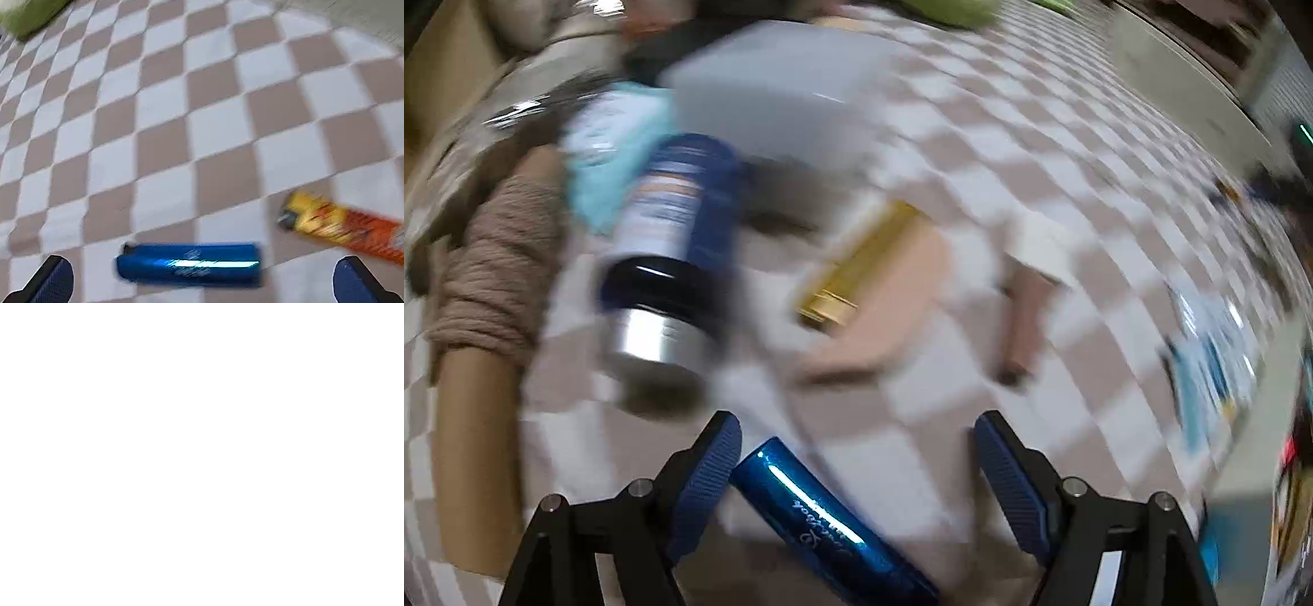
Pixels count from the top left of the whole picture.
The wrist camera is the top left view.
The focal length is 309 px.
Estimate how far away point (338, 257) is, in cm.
13.8
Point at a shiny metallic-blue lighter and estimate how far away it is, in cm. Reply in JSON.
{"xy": [190, 264], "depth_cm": 15.2}
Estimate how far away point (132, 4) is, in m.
0.290
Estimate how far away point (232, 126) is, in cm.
19.1
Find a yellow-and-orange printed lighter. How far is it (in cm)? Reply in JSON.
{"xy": [355, 229], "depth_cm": 13.4}
